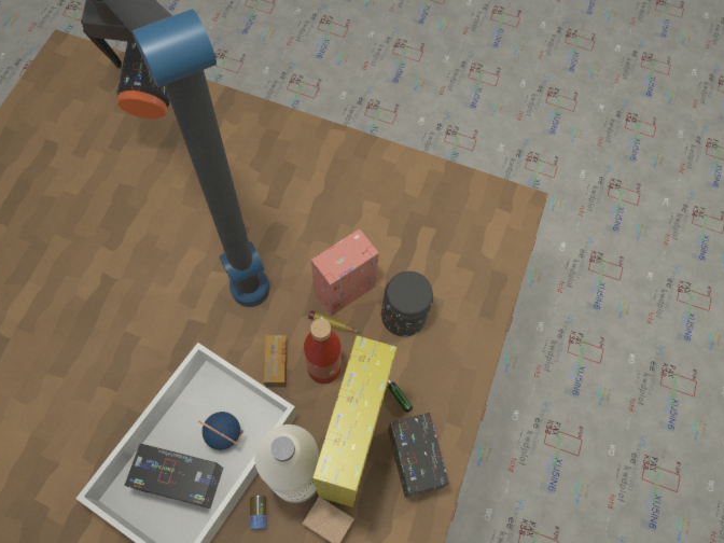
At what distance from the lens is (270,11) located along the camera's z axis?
2.704 meters

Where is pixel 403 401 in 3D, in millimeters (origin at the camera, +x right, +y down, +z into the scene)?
(73, 228, 1208)

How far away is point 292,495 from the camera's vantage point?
1.018 metres

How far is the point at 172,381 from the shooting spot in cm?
115.1

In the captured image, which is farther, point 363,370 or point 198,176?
point 363,370

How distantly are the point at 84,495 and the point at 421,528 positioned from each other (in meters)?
0.539

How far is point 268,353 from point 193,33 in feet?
2.252

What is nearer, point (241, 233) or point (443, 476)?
point (241, 233)

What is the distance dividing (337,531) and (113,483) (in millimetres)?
383

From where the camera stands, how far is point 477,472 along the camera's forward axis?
80.61 inches

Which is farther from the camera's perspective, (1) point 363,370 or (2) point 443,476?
(2) point 443,476

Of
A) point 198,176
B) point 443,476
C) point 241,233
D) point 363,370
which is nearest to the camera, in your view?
point 198,176

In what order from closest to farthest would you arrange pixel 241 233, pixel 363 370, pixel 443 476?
pixel 363 370 → pixel 241 233 → pixel 443 476

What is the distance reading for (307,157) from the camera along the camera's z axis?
1413 mm

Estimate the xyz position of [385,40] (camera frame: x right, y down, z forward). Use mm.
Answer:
(90, -895, 2666)

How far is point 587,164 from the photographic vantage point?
2.476 meters

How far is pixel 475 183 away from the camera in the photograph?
1401 mm

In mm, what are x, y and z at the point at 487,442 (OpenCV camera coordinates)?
(382, 519, 2082)

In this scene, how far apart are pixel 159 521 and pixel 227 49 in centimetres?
195.7

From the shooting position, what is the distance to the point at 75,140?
141.3cm

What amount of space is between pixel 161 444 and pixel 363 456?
44.7cm

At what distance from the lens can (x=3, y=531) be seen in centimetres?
112.6

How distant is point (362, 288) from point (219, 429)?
351mm
